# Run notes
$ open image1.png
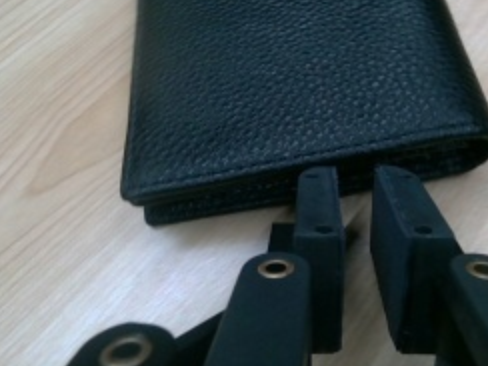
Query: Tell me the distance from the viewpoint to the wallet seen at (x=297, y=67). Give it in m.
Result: approximately 0.103 metres
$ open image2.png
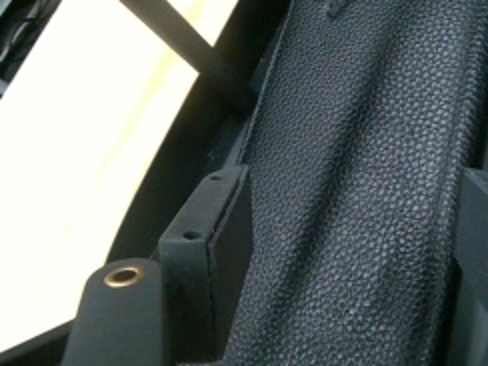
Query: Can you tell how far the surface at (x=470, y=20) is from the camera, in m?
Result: approximately 0.150 metres
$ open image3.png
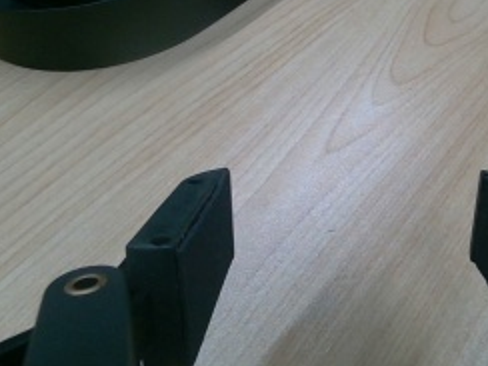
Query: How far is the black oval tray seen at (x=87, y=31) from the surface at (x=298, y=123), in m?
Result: approximately 0.099 metres
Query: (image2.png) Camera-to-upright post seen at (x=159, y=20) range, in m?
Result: approximately 0.162 metres
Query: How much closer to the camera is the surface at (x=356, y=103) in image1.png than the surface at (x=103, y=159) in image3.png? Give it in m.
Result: 0.083 metres
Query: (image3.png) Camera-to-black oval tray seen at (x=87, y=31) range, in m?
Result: approximately 0.194 metres
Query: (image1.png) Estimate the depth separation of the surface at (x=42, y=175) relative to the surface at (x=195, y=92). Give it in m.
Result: approximately 0.020 metres
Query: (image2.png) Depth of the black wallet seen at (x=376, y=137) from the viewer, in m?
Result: approximately 0.156 metres
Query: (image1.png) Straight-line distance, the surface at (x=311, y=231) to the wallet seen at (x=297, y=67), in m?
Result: approximately 0.047 metres
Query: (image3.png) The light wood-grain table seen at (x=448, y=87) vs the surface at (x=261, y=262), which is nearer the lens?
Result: the surface at (x=261, y=262)
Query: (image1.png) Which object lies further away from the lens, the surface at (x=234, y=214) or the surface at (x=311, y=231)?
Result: the surface at (x=234, y=214)
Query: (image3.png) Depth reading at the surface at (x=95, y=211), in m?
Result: approximately 0.164 metres
